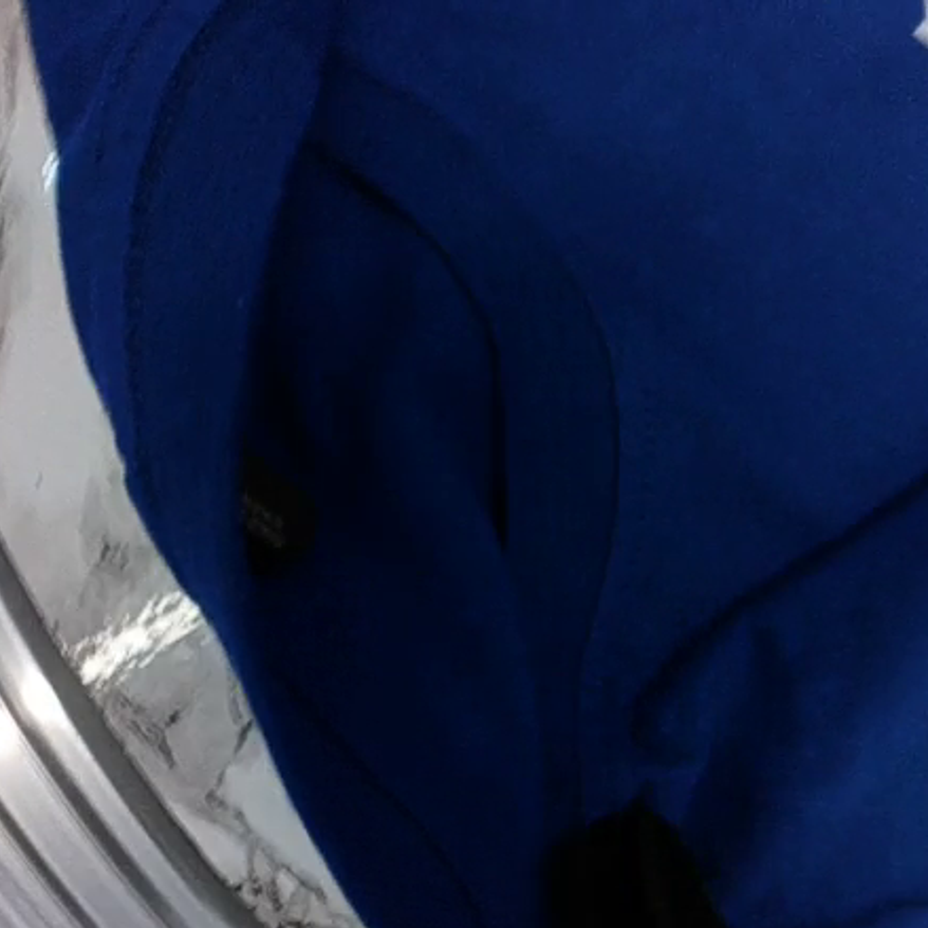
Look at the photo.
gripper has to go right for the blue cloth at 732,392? yes
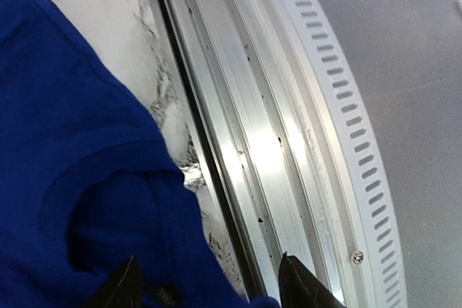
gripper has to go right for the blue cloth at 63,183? no
